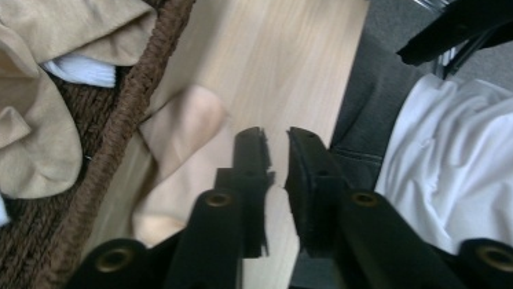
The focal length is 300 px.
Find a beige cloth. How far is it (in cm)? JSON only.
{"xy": [14, 123], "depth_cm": 19.0}
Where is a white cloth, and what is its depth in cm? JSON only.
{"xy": [457, 178], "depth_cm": 31.1}
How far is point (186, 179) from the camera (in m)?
0.249
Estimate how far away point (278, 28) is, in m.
0.293
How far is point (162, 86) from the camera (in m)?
0.250
